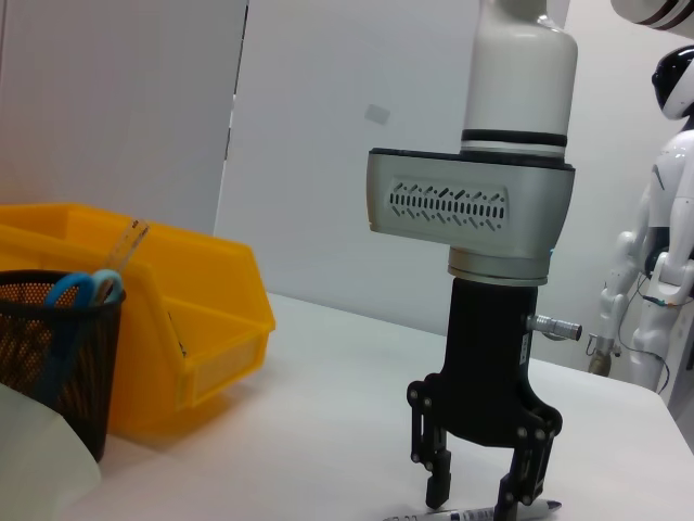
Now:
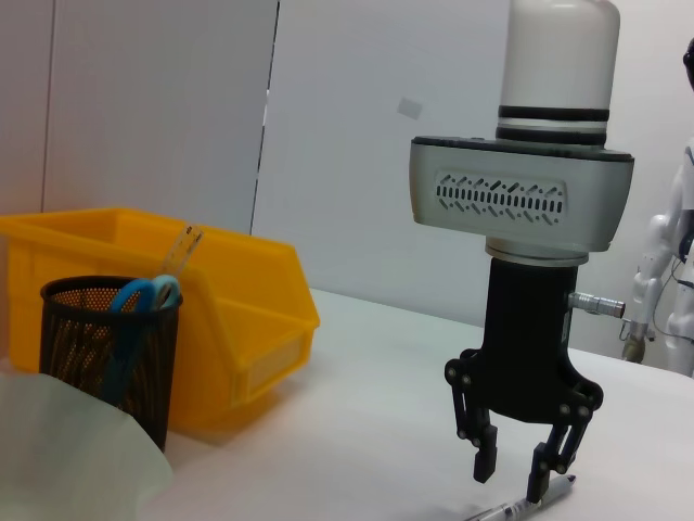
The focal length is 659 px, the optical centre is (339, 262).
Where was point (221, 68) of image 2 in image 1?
[186, 67]
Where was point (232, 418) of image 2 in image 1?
[179, 422]
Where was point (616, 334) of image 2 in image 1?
[583, 349]
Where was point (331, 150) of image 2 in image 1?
[297, 154]
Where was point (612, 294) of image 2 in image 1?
[576, 312]
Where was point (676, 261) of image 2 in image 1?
[641, 277]
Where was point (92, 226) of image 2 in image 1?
[41, 221]
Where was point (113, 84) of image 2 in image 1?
[68, 76]
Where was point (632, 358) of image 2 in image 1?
[599, 372]
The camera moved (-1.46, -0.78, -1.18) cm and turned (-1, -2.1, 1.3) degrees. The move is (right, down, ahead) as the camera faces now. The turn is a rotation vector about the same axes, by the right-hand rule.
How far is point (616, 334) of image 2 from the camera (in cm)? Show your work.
In image 1: (583, 349)
Lens distortion: small
Without the rotation = (583, 349) rotated by (1, 2.1, -1.3) degrees = (612, 333)
Shift in x = 612 − 616 = -4 px, too small to triangulate
Depth ≈ 234.4 cm
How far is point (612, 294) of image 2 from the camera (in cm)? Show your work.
In image 1: (576, 312)
Lens distortion: small
Without the rotation = (576, 312) rotated by (1, 2.1, -1.3) degrees = (604, 295)
Shift in x = 604 − 612 = -8 px, too small to triangulate
Depth ≈ 231.8 cm
